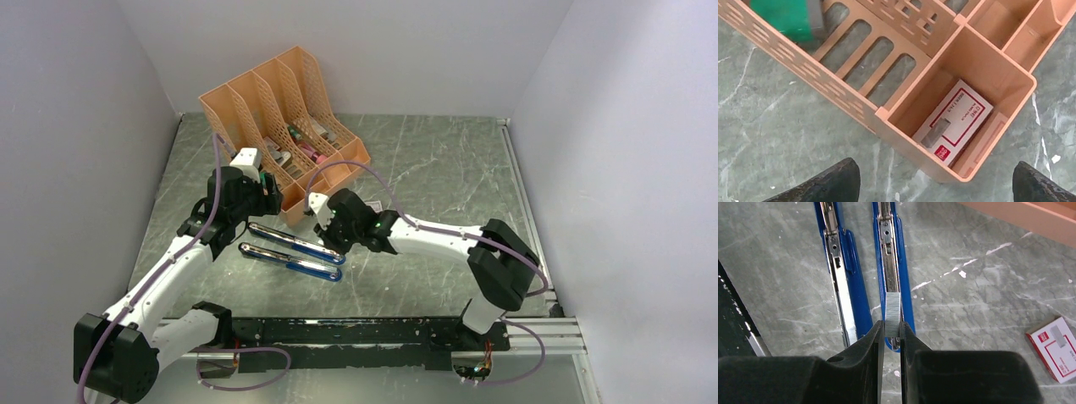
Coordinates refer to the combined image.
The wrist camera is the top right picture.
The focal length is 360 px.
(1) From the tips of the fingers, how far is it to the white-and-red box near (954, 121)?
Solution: 15.0cm.
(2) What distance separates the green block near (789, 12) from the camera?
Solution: 27.6cm.
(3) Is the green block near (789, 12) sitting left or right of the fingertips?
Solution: Left.
